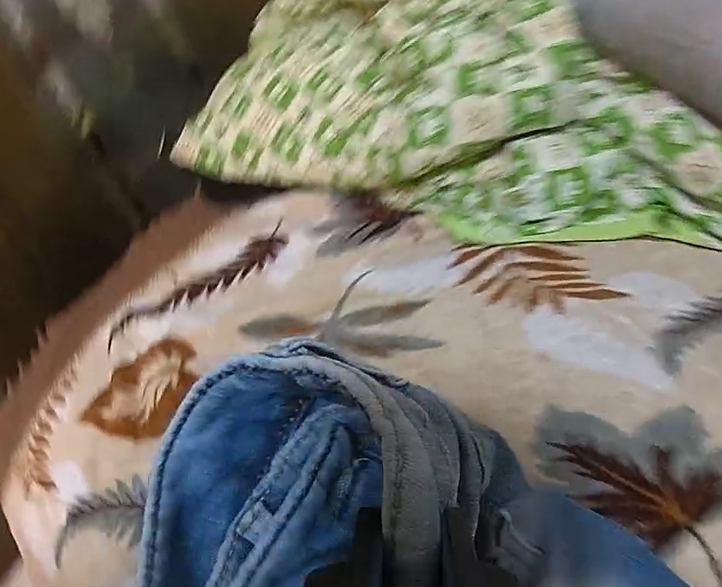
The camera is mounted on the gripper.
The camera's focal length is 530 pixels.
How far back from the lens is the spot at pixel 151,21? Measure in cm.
about 91.0 centimetres
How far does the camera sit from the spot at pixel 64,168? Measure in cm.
about 89.4 centimetres
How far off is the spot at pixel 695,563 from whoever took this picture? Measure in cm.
about 22.0 centimetres
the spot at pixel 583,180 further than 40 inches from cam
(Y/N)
N
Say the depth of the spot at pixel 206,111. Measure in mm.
about 626 millimetres
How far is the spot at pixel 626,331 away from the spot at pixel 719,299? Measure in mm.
about 84 millimetres
